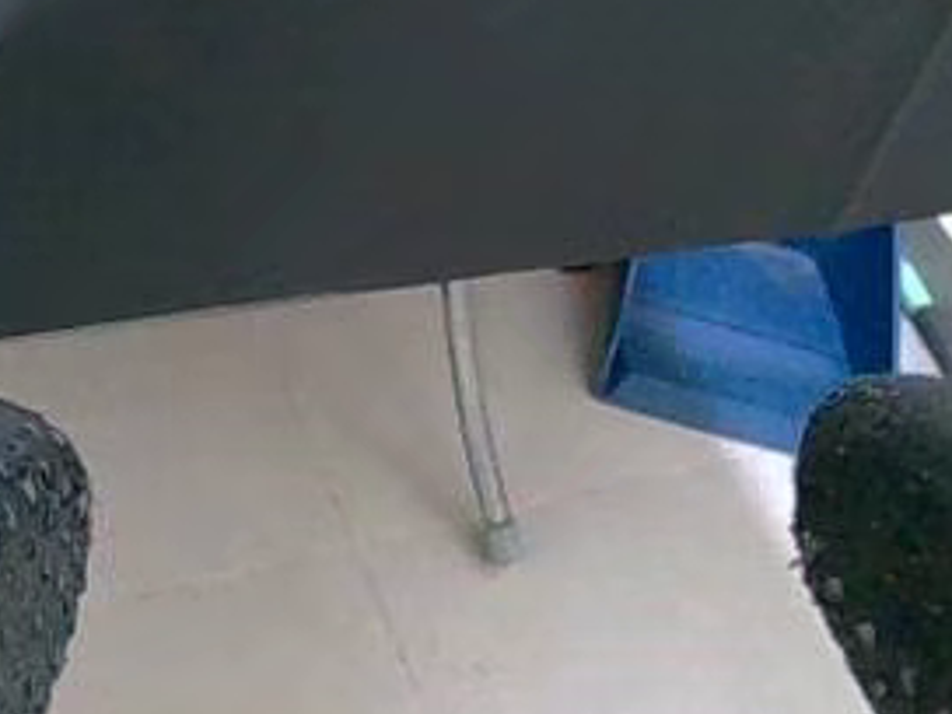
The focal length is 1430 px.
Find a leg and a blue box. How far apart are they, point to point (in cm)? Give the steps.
Leg: pixel (498, 533), depth ~ 101.8 cm
Blue box: pixel (733, 337), depth ~ 109.1 cm
Difference in the image plane ~ 23.3 cm
Depth difference = 109.1 - 101.8 = 7.3 cm
Total distance = sqrt(difference in the image plane**2 + depth difference**2) = sqrt(23.3**2 + 7.3**2) = 24.4 cm
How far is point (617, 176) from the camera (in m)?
0.347
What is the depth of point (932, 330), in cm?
121.3
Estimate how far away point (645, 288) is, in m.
1.079
